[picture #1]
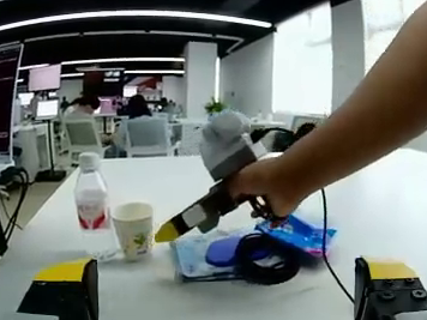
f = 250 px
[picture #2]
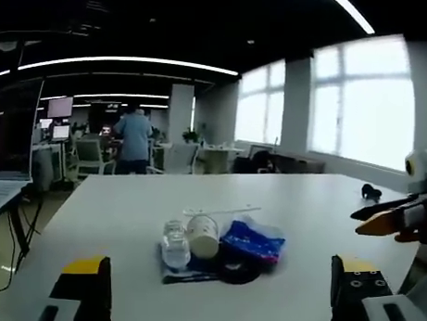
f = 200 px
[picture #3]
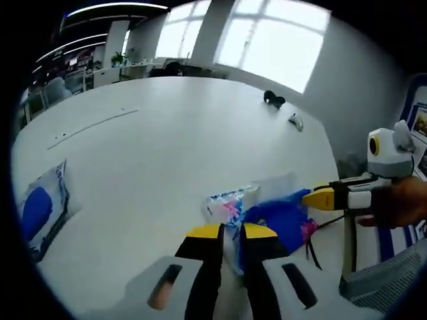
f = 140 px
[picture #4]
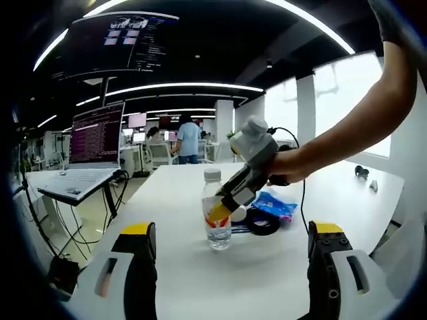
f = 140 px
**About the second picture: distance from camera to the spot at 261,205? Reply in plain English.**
The spot at 261,205 sits about 75 cm away.

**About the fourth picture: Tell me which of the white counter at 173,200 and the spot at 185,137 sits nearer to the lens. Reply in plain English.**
The white counter at 173,200 is in front.

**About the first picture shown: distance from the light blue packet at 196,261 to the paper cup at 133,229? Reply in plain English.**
My estimate is 11 cm.

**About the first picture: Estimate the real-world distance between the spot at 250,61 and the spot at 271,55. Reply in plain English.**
Around 90 cm, point to point.

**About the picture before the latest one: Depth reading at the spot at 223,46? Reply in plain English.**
About 200 cm.

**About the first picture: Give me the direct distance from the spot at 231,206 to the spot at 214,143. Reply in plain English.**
That's roughly 8 cm.

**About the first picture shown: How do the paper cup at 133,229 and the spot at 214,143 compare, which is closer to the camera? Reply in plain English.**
The spot at 214,143 is nearer the lens.

